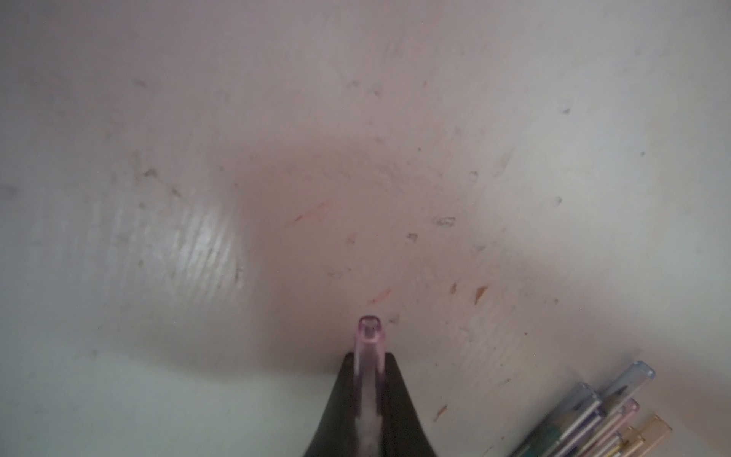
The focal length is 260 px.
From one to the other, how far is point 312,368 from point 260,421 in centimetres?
2.9

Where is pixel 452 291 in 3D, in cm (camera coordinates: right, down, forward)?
(3.1, 2.3, 9.4)

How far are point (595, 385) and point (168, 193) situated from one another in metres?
0.218

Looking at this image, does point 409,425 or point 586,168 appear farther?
point 586,168

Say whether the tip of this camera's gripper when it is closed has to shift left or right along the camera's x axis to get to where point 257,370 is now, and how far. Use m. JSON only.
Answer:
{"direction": "left", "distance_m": 0.037}

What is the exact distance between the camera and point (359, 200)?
73mm

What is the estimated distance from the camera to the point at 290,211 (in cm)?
6.9

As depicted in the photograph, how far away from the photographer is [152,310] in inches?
2.79

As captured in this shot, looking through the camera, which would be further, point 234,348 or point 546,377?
point 546,377

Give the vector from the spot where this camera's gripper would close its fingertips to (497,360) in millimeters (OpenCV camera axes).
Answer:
(59, 7, 20)

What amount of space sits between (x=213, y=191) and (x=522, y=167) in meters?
0.089

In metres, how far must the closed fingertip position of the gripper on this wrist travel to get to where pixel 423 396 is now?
0.037

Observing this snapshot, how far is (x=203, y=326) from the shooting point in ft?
0.250

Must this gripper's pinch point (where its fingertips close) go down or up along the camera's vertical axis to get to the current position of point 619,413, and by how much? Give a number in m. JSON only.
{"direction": "down", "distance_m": 0.054}

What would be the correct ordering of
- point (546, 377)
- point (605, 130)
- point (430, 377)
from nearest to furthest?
point (605, 130) < point (430, 377) < point (546, 377)

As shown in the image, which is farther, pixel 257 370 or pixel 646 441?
pixel 646 441

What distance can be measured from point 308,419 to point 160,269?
0.252ft

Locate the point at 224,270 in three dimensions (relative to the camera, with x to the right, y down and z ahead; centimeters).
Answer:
(-4.0, 1.2, 7.1)

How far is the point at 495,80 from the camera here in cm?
6.9

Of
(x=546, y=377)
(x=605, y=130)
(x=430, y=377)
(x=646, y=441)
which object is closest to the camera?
(x=605, y=130)

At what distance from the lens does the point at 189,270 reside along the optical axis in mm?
69

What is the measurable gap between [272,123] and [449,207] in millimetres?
55

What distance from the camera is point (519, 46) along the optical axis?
0.067 m

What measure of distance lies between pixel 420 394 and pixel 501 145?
100 millimetres

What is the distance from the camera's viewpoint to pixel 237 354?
0.083 meters

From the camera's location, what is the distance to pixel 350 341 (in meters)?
0.091

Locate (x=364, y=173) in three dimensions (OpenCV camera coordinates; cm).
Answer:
(-0.1, -1.3, 7.0)
